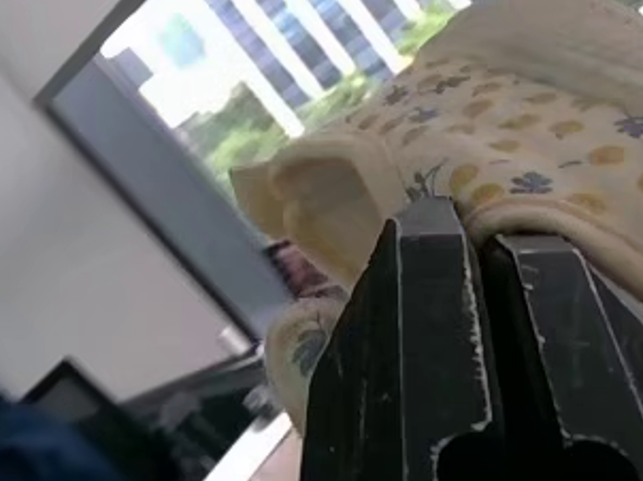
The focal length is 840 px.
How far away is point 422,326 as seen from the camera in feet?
0.237

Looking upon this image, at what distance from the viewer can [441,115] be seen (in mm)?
150

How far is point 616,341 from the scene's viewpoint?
0.072 metres

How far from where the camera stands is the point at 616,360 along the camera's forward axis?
0.070 metres

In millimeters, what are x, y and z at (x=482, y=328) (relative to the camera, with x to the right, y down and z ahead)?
(14, 8, 72)

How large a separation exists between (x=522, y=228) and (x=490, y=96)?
0.063 metres

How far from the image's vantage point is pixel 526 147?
0.434 feet

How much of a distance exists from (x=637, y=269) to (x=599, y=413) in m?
0.039

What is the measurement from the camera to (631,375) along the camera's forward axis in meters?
0.069

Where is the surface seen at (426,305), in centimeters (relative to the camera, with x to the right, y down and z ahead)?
(0.9, 0.6, 7.4)

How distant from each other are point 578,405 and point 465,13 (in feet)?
0.436

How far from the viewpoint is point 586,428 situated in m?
0.066

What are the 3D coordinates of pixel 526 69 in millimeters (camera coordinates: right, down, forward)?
(42, -35, 166)

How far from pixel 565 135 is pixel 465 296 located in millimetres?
72

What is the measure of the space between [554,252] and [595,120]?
0.065 m

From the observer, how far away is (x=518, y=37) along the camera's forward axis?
171 millimetres

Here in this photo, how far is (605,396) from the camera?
2.66 inches
